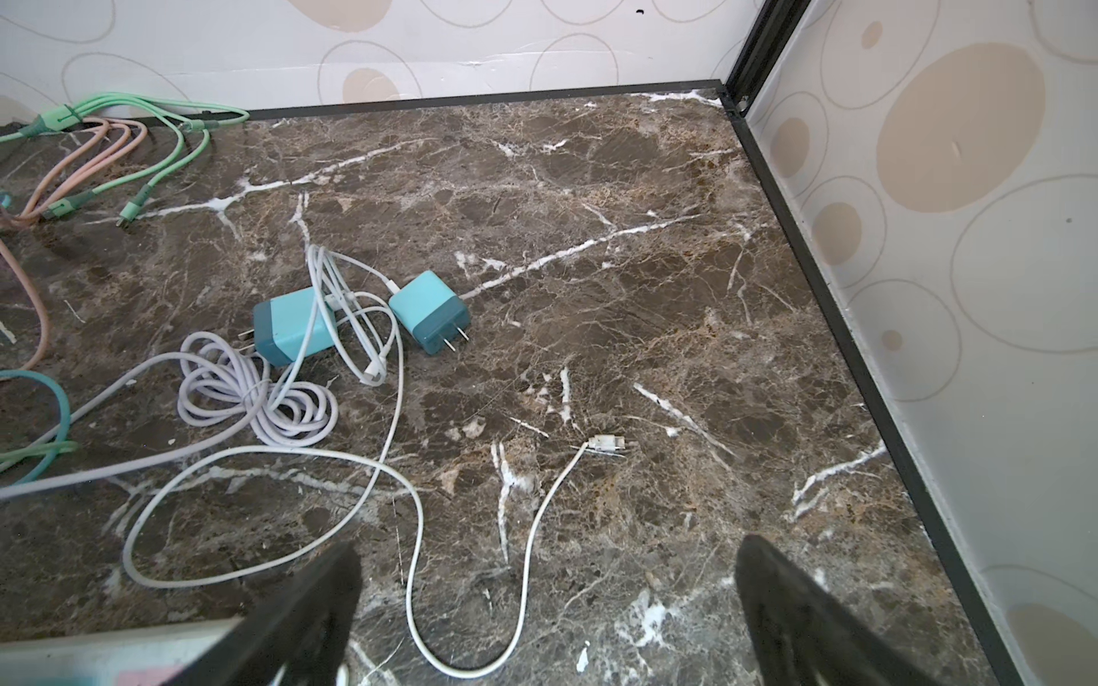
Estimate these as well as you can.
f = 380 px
width of the plug at 429,308 in scene:
0.051 m.
measured depth of the plug at 429,308:
0.279 m.
